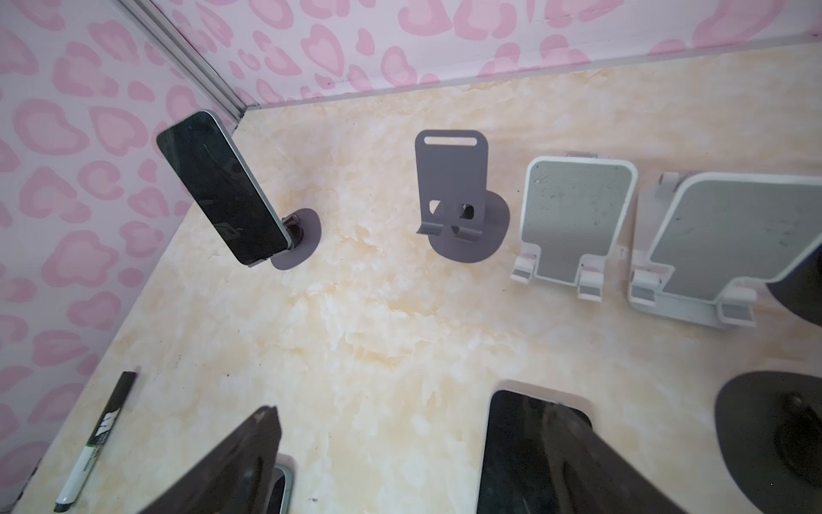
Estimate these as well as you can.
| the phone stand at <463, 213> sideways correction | right 47 millimeters |
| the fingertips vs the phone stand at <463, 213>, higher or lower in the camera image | lower |
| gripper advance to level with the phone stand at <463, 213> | 182 millimeters |
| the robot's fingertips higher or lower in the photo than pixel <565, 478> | higher |
